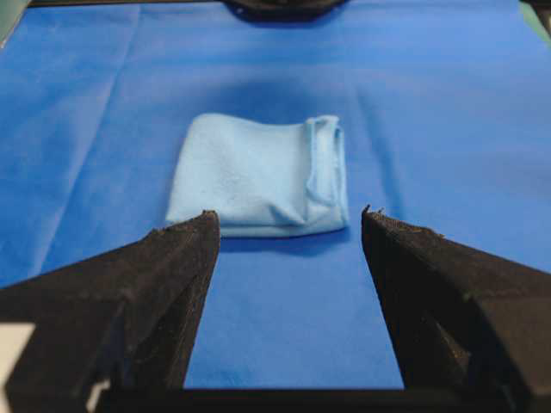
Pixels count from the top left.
Can you tell if the spot at x=341, y=322 is closer to the camera than the spot at x=88, y=158?
=> Yes.
Can you tell if the spot at x=35, y=26 is closer to the camera than the spot at x=102, y=192?
=> No.
Can you tell if the spot at x=92, y=208 is closer to the camera than the spot at x=30, y=32?
=> Yes.
What's the depth to the spot at x=301, y=181, in cm? A rough figure will do. Just the number.
=> 44
Distance from the spot at x=102, y=192 to the spot at x=88, y=158, in cm? A rough figure will do. Just the number.
=> 5
